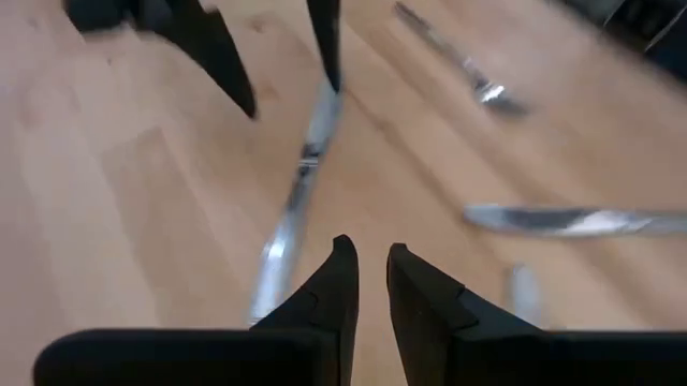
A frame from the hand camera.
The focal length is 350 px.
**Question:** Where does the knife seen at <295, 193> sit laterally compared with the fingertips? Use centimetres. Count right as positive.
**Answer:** -4.6

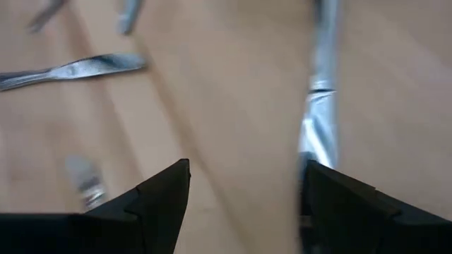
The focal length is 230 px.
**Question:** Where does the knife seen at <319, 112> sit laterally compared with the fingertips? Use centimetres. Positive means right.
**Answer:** 4.3

